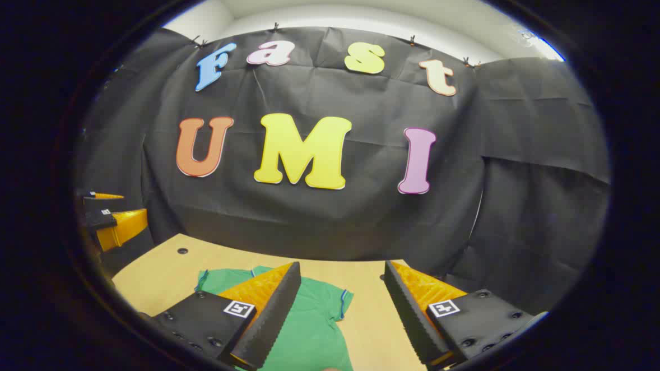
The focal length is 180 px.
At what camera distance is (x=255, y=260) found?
2.045ft

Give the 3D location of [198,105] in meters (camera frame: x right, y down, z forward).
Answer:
(-0.641, -0.437, 0.601)

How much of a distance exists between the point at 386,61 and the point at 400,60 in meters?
0.089

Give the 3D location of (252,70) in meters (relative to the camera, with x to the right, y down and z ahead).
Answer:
(-0.369, -0.607, 0.618)

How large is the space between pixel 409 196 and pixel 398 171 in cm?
13.4

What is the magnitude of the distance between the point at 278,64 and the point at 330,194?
0.736 meters

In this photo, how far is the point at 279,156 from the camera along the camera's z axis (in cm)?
67.2

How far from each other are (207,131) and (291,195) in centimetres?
50.7

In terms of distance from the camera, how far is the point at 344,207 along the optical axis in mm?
696

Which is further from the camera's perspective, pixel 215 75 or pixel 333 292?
pixel 215 75

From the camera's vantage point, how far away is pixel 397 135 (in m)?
0.685

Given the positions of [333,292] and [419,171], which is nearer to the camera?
[333,292]

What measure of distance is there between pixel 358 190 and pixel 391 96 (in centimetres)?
50.6

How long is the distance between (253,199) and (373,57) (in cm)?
95.4

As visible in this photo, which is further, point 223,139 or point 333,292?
point 223,139

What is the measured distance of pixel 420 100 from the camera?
68.7cm

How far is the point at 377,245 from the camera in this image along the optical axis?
73.6 centimetres

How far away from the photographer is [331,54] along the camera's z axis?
65.0cm

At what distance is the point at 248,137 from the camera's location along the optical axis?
2.138ft

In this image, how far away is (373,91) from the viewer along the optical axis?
0.682 m

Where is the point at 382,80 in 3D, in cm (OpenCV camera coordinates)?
(23.7, -55.5, 67.9)
